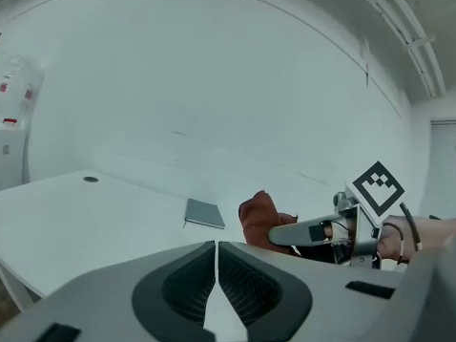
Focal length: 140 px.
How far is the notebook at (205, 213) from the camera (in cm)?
61.4
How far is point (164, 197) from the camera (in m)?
0.666
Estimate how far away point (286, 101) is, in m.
0.741
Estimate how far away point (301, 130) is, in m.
0.776
